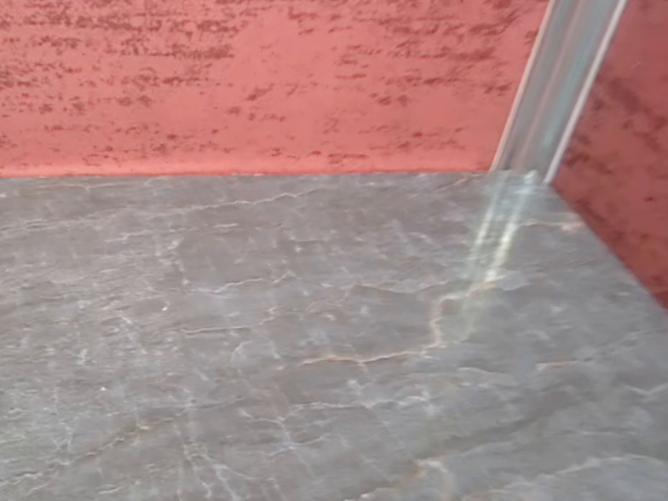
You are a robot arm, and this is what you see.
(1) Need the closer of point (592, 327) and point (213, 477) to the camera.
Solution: point (213, 477)
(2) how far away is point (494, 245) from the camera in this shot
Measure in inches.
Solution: 16.2
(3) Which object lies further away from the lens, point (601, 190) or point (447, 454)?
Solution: point (601, 190)
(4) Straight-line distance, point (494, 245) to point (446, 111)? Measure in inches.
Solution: 5.3
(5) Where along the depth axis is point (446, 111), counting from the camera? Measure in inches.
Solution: 19.8
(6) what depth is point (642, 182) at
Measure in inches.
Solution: 17.2
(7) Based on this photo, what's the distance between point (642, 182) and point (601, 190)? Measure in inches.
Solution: 1.4
